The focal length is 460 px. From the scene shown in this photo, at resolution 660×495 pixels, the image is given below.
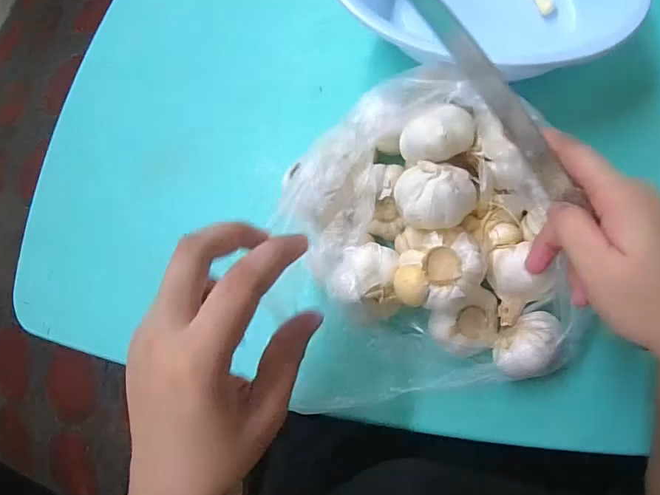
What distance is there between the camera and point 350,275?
0.275 metres

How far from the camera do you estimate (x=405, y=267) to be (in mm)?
269

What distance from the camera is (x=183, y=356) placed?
0.176 meters

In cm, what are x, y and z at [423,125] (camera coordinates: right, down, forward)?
(5.5, -7.7, 27.3)

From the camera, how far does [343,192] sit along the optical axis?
11.73 inches

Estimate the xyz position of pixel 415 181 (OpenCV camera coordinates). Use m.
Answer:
(0.052, -0.041, 0.276)

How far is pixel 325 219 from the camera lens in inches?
11.63

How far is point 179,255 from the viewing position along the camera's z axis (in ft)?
0.652

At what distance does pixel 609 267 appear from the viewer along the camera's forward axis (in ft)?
0.579

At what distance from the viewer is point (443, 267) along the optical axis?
10.22 inches

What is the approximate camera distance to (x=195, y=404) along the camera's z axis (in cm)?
17.7
